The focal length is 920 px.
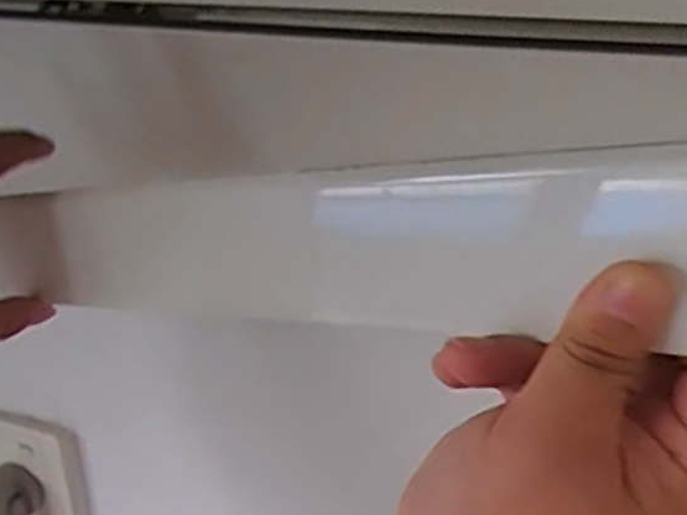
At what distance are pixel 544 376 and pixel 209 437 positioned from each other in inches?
18.94

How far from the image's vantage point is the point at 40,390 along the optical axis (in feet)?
1.97

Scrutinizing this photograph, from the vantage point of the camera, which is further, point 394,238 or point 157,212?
point 394,238

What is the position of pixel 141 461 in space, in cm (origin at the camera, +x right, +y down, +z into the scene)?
(-15.1, 15.2, 68.1)

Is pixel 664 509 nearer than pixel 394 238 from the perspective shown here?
Yes

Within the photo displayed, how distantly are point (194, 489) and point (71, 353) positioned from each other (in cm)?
20.9

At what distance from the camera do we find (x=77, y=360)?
56.9 centimetres

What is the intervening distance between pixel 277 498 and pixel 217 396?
0.15m

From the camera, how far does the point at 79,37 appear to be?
1.041 ft

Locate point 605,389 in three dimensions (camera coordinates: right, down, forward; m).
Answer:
(0.063, 0.032, 0.222)

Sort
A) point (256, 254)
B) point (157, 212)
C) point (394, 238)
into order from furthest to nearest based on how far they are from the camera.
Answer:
point (394, 238)
point (256, 254)
point (157, 212)

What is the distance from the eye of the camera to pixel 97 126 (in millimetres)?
411

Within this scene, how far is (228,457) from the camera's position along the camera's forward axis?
69.9 cm

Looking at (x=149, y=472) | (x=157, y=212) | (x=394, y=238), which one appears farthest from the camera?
(x=149, y=472)

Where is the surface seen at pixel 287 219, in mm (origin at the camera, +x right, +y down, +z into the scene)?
(-30, -20, 487)

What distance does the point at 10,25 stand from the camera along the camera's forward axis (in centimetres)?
30.8

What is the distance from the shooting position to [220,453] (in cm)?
69.3

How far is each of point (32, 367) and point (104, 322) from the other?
8.5 cm

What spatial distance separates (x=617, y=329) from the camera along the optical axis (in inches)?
8.82

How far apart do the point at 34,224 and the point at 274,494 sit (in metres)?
0.40

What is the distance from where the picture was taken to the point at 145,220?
0.41m

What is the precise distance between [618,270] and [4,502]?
49.6 cm
